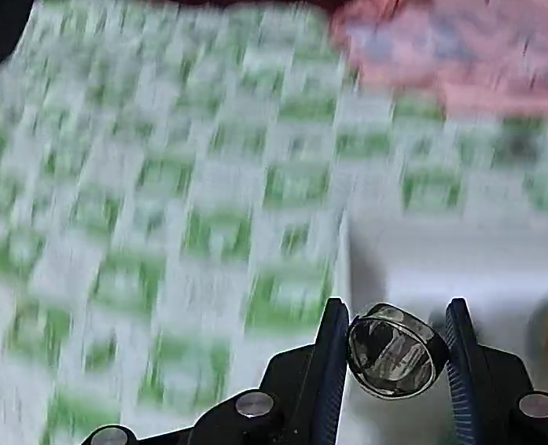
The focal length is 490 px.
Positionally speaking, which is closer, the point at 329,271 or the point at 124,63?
the point at 329,271

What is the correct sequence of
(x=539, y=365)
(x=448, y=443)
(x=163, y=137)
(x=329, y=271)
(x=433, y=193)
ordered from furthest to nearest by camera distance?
1. (x=163, y=137)
2. (x=433, y=193)
3. (x=329, y=271)
4. (x=539, y=365)
5. (x=448, y=443)

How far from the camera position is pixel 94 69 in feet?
1.505

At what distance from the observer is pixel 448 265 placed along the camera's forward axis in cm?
25.6

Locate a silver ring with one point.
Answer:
(392,350)

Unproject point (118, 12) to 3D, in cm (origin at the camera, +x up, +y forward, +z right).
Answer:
(24.5, 53.0, -20.2)

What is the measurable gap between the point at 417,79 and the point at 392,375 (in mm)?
341

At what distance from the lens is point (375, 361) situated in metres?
0.111

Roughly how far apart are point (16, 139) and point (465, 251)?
14.49 inches

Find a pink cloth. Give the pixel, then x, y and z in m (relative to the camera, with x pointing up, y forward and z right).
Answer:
[522, 59], at (0.169, 0.429, 0.249)

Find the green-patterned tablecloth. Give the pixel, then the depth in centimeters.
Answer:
(121,208), 31.3 centimeters

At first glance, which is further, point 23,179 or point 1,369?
point 23,179

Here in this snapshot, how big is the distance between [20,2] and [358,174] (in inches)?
25.26

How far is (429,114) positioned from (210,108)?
0.184m

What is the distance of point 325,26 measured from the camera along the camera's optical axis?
50.0cm

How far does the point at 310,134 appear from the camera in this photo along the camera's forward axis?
1.197ft

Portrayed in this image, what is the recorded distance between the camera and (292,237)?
291 millimetres

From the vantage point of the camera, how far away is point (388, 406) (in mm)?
210

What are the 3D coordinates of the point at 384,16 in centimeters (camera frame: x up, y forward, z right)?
(22.9, 49.2, 11.5)

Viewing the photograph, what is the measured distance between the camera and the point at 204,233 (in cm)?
29.5
